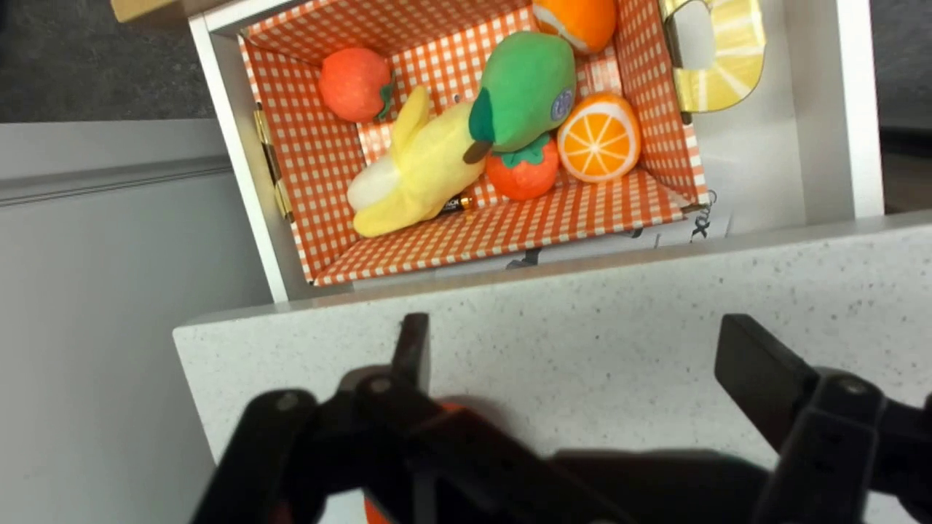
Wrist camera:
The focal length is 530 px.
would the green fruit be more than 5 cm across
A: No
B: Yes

B

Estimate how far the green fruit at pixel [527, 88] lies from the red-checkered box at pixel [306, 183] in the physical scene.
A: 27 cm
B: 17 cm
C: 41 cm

B

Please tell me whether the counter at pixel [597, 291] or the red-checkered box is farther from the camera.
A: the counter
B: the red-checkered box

B

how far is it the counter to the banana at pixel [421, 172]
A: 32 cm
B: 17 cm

B

